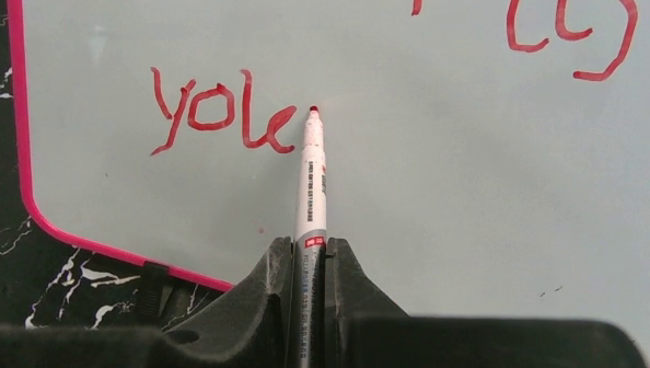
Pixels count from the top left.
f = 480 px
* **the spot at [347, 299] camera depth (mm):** 92
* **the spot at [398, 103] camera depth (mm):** 199
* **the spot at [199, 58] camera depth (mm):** 203
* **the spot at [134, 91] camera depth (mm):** 214
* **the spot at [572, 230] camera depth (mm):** 214
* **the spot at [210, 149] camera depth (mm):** 222
